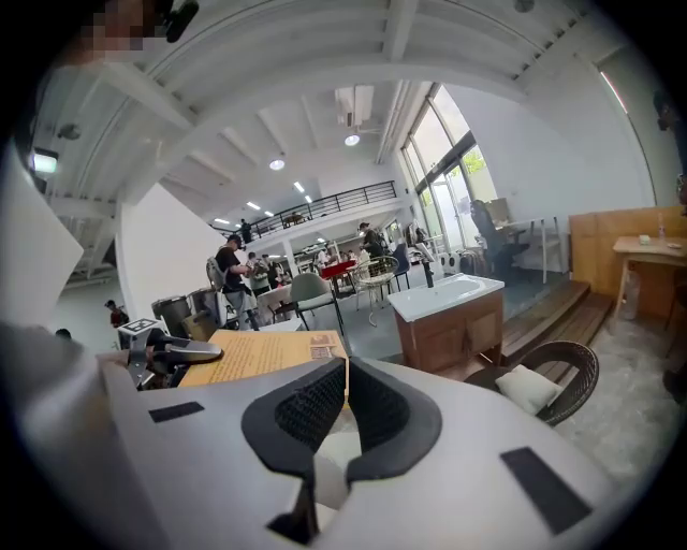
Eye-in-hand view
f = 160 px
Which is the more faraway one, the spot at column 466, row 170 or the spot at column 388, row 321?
The spot at column 466, row 170.
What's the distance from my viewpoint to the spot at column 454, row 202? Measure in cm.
It's about 379 cm away.
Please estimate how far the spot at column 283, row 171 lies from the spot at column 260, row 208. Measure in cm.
Somewhere around 183 cm.
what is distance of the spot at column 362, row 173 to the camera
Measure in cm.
The spot at column 362, row 173 sits about 586 cm away.
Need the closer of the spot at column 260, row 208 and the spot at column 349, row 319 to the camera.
The spot at column 349, row 319 sits closer.
